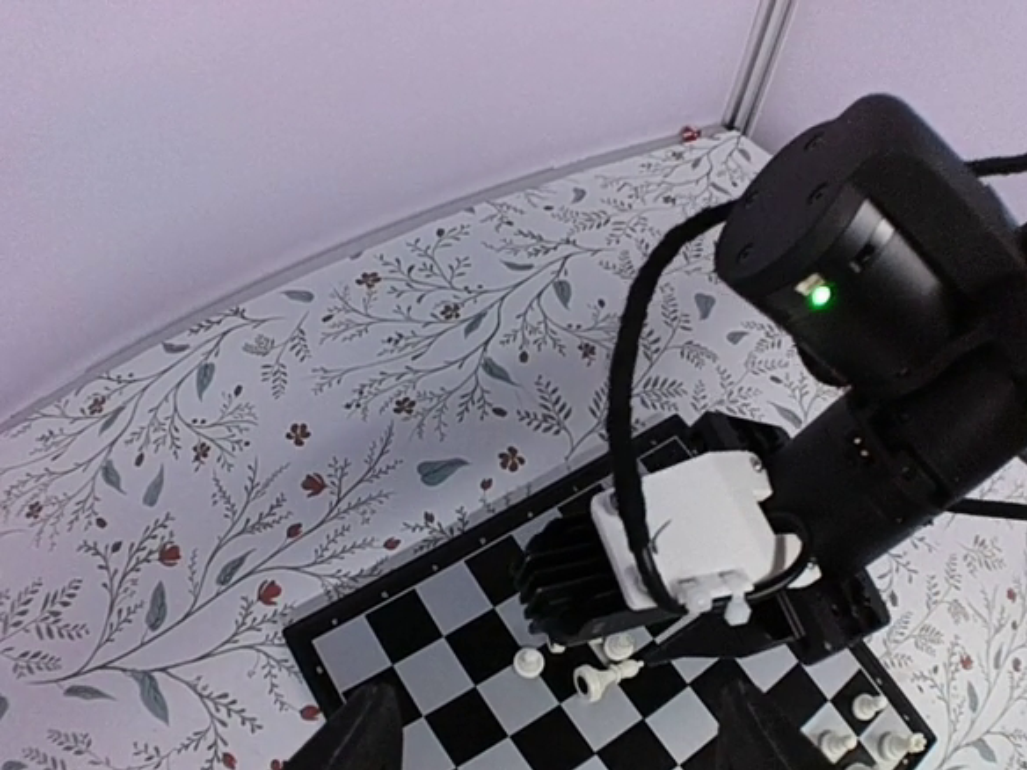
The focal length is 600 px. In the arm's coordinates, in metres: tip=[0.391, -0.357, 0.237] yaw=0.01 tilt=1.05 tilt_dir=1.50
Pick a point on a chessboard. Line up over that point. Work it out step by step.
Chessboard: pixel (514, 760)
Where the gripper would land: (501, 755)
Error right in the image ~ 0.006 m
Error up in the image ~ -0.002 m
Image right, in the arm's axes = (cos(yaw), sin(yaw)) = (cos(0.01), sin(0.01)) = (1.000, 0.010)
Image up, in the arm's axes = (-sin(yaw), cos(yaw)) = (-0.010, 1.000)
Move = error right * image right + error up * image up = 0.006 * (1.000, 0.010) + (-0.002) * (-0.010, 1.000) = (0.006, -0.002) m
Goal = tip + move = (0.391, -0.357) + (0.006, -0.002) = (0.397, -0.359) m
Length of the move = sqrt(0.006**2 + (-0.002)**2) = 0.006 m
Lined up to begin with (within 0.02 m)? 0.006 < 0.02, so yes
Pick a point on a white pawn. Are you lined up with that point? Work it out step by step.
White pawn: pixel (869, 704)
Where the gripper would land: (501, 755)
Error right in the image ~ 0.212 m
Error up in the image ~ 0.015 m
Image right, in the arm's axes = (cos(yaw), sin(yaw)) = (cos(0.01), sin(0.01)) = (1.000, 0.010)
Image up, in the arm's axes = (-sin(yaw), cos(yaw)) = (-0.010, 1.000)
Move = error right * image right + error up * image up = 0.212 * (1.000, 0.010) + 0.015 * (-0.010, 1.000) = (0.212, 0.017) m
Goal = tip + move = (0.391, -0.357) + (0.212, 0.017) = (0.603, -0.340) m
Length of the move = sqrt(0.212**2 + 0.017**2) = 0.213 m
Lined up (within 0.02 m)? 0.213 >= 0.02, so no
